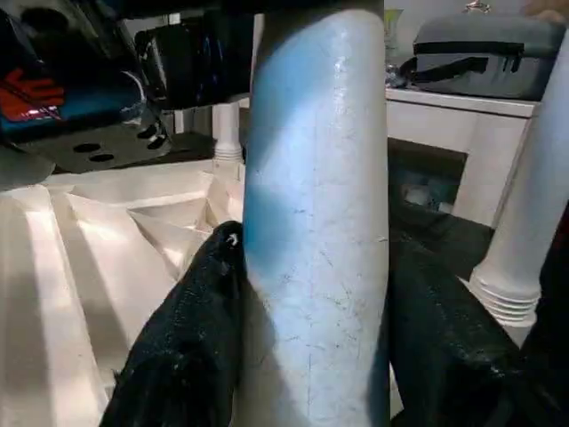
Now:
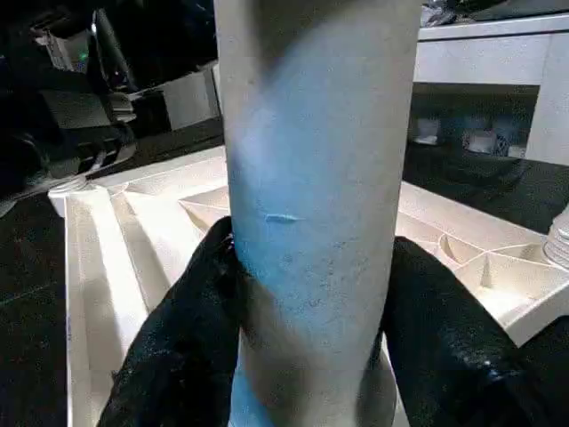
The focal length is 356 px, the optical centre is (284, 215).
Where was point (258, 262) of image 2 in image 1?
[261, 257]
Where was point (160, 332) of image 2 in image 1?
on the gripper
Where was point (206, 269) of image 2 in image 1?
on the gripper
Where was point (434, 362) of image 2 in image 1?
on the gripper
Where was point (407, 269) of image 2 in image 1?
on the gripper
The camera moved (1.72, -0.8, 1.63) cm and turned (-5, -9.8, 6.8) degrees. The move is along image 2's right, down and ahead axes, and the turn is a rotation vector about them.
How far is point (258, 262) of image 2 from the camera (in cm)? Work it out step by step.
Same point in image 1: (261, 257)
Lens distortion: small
Without the rotation = (261, 257) rotated by (5, 9.8, -6.8) degrees = (325, 225)
Parallax in x = 325 - 258 = 67 px
Pixels from centre = 325 - 284 = 41 px
Depth = (focal length * move right - pixels from centre * move ahead) / parallax = (356 * 1.72 - 41 * 1.63) / 67 = (612.32 - 66.83) / 67 = 545.49 / 67 = 8.1 cm
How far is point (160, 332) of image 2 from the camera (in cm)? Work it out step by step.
Same point in image 1: it moves with the camera, so can't triangulate
Estimated depth ≈ 6.8 cm
